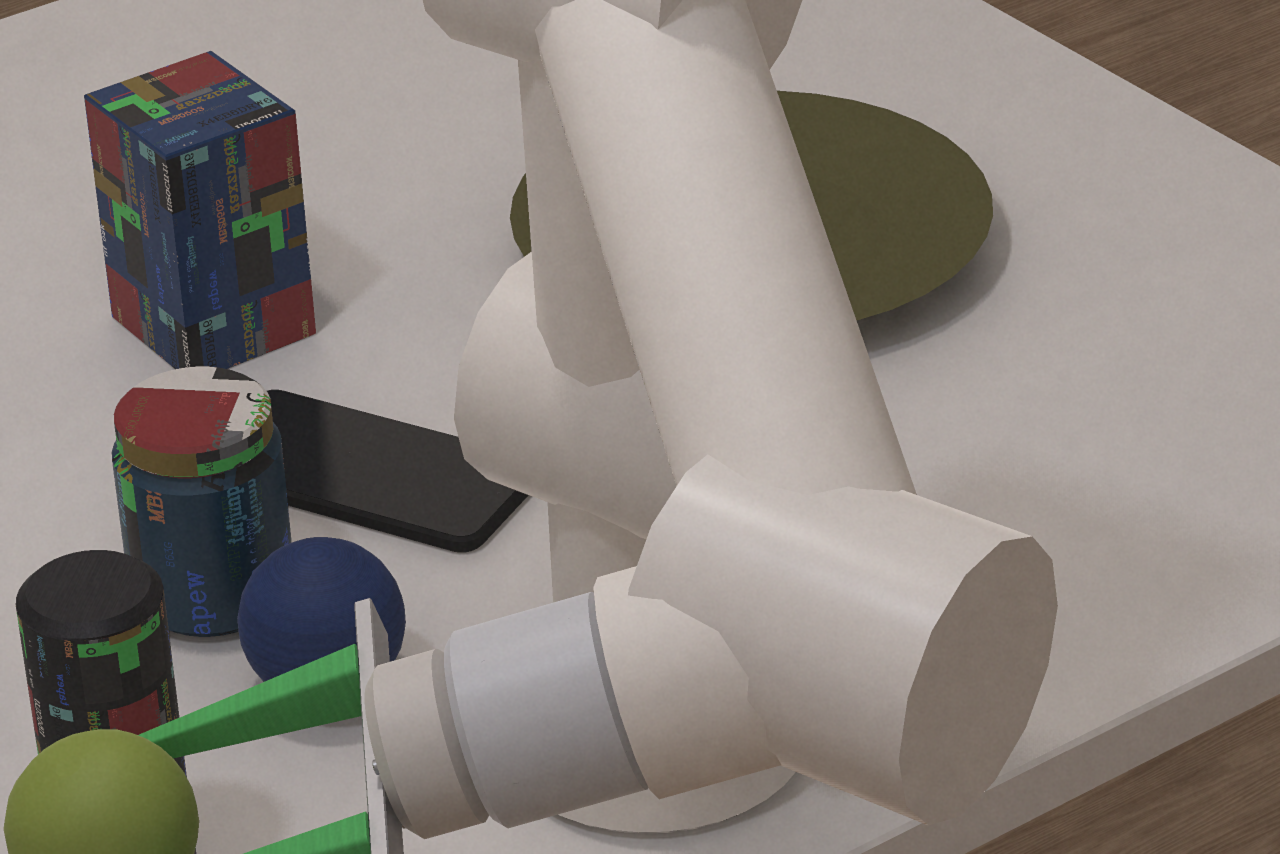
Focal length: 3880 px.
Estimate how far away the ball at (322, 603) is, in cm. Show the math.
Real size ≈ 6.4 cm
Endpoints: (237, 617), (399, 591)
Size in pixels = √((399 − 237)² + (617 − 591)²) = 164 px
Distance = focal length × real size / size in pixels = 3880 × 6.4 / 164 = 151.4 cm
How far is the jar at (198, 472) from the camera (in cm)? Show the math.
Real size ≈ 11.0 cm
Endpoints: (188, 367), (215, 635)
Size in pixels = √((215 − 188)² + (635 − 367)²) = 269 px
Distance = focal length × real size / size in pixels = 3880 × 11.0 / 269 = 158.7 cm
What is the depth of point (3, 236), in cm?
187.2
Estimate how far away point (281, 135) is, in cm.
172.4
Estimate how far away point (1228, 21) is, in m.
3.737
